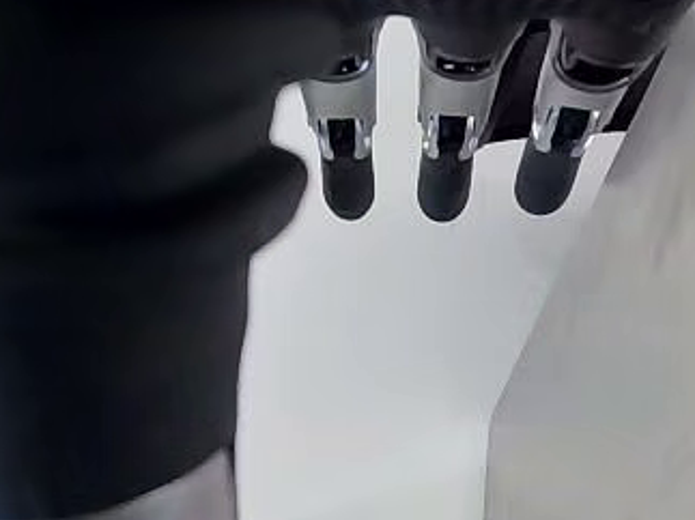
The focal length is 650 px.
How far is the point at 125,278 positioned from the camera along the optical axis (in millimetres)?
53

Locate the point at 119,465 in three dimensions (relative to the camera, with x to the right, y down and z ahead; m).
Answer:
(-0.021, 0.019, 0.060)

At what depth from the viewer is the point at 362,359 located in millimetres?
874

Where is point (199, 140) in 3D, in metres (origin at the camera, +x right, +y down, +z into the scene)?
(-0.012, -0.009, 0.053)

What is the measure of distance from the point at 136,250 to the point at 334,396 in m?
0.819

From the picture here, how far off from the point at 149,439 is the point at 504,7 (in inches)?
2.49

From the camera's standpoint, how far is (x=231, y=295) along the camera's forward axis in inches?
2.42

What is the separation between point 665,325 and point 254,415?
1.838 feet

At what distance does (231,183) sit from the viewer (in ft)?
0.186

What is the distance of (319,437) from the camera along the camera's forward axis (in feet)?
2.720

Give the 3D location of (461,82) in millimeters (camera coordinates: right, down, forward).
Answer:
(27, -41, 159)

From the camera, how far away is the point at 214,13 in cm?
5.0

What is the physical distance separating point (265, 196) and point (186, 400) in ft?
0.068

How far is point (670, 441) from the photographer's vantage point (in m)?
0.348

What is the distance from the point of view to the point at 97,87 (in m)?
0.047

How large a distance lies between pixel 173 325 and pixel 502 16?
55mm

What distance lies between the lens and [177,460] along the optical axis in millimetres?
63
